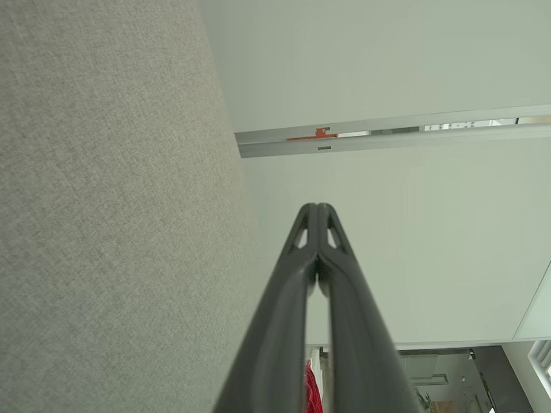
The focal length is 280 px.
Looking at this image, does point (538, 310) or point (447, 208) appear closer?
point (447, 208)

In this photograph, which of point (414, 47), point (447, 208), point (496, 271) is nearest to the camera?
point (414, 47)

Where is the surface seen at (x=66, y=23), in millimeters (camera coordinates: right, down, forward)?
(-125, -109, 170)

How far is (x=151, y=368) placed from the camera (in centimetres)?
22.6

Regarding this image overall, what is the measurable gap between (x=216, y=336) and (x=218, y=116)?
10.47 inches

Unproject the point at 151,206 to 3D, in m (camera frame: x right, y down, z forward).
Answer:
(-0.098, 0.000, 0.232)

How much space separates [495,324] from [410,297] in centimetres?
38.6

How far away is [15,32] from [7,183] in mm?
77

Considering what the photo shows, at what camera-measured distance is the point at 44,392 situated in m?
0.155

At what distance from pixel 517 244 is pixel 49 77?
1.141 meters

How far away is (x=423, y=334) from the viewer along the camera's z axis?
1.122m

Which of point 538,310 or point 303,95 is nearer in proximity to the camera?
point 303,95

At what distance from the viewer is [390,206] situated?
2.677 ft

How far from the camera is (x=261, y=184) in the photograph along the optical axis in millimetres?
850

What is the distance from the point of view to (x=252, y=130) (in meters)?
0.759

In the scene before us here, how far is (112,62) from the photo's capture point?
7.96 inches

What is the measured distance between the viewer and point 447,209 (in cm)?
78.9

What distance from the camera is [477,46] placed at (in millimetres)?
551

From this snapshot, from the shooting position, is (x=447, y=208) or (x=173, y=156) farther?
(x=447, y=208)

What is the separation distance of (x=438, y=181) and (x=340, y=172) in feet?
0.927

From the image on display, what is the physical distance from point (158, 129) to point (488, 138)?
2.568 ft

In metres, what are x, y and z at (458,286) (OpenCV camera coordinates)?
(0.665, 0.293, 0.949)

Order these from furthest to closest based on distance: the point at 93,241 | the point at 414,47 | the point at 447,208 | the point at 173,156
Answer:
the point at 447,208 → the point at 414,47 → the point at 173,156 → the point at 93,241
